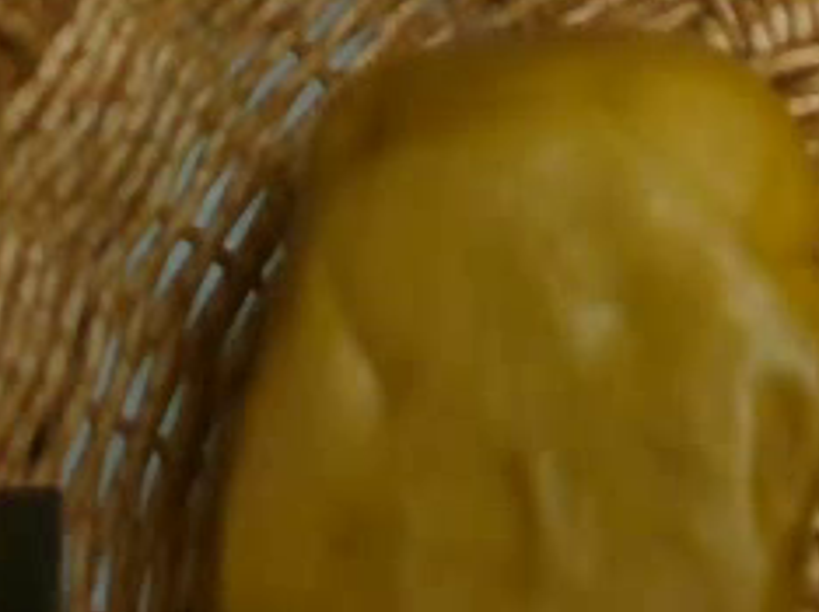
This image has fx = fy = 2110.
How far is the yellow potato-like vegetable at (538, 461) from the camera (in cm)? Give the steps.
Real size ≈ 5.1 cm
Edge pixels: (225, 432), (817, 488)
Size in pixels = √((817 − 225)² + (488 − 432)²) = 595 px
Depth = focal length × real size ÷ size in pixels = 2110 × 5.1 ÷ 595 = 18.1 cm
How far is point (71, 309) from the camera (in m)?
0.21
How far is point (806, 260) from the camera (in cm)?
18.6
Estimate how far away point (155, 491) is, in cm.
22.0
